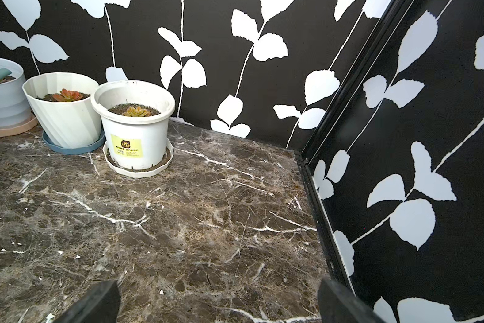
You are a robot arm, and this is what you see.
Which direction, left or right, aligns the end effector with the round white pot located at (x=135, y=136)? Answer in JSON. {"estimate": "left"}
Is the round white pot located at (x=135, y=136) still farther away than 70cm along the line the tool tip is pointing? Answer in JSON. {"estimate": false}
